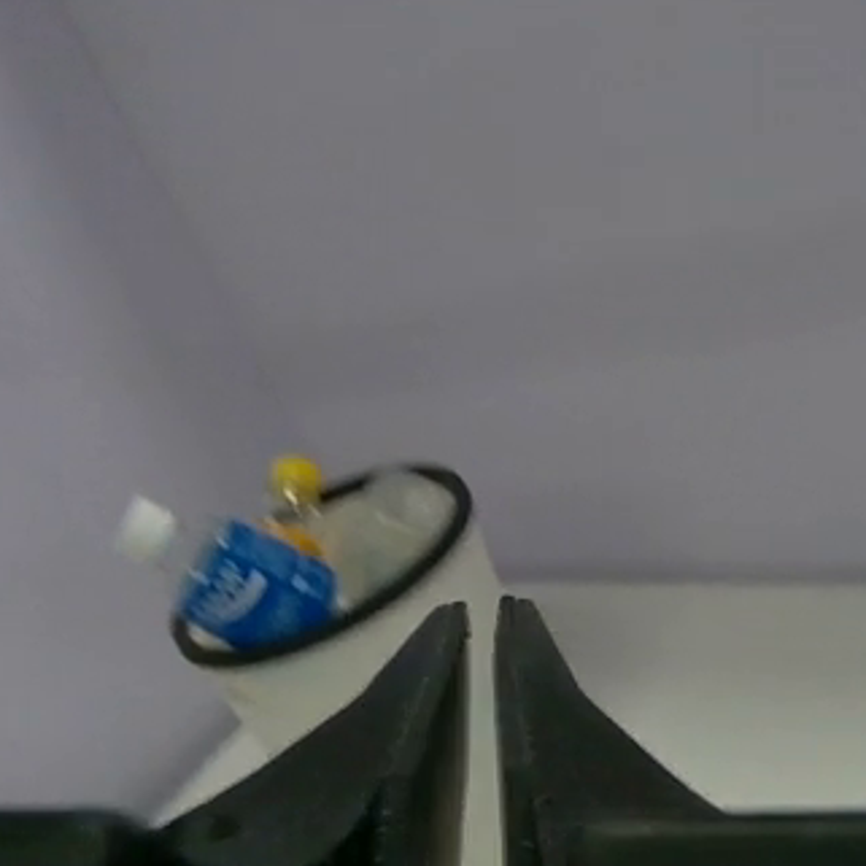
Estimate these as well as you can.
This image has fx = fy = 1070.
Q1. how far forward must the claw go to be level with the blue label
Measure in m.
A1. roughly 0.236 metres

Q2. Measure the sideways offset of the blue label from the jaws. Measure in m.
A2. 0.132 metres left

